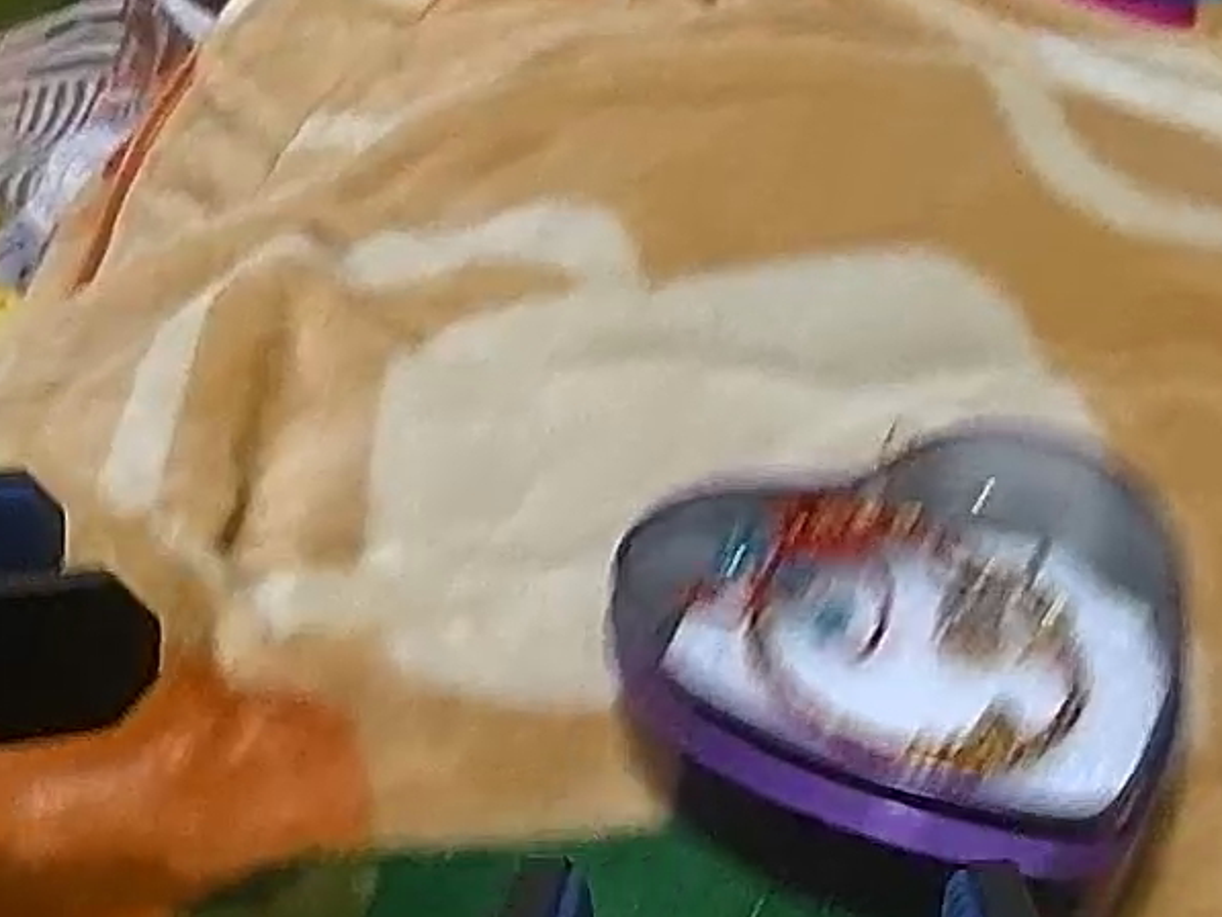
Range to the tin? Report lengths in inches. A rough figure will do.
~8 inches

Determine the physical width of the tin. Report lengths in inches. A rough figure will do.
~4 inches

